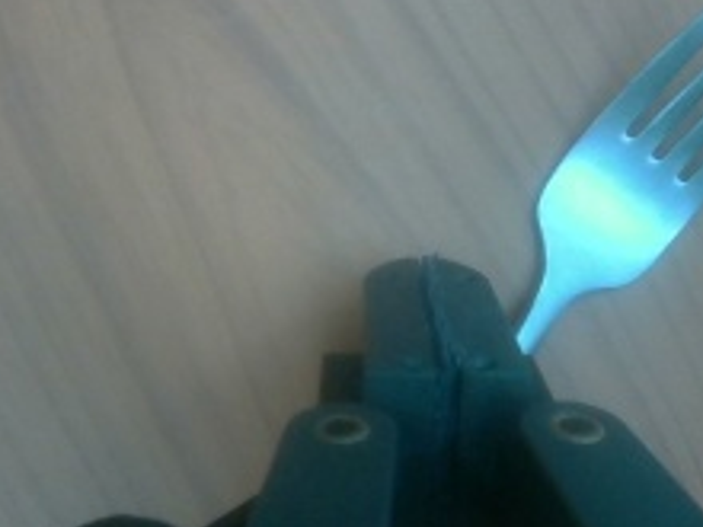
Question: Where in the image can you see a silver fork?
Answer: (643, 151)

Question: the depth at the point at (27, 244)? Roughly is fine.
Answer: 11 centimeters

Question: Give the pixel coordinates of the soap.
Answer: No soap in view, so I can't say.

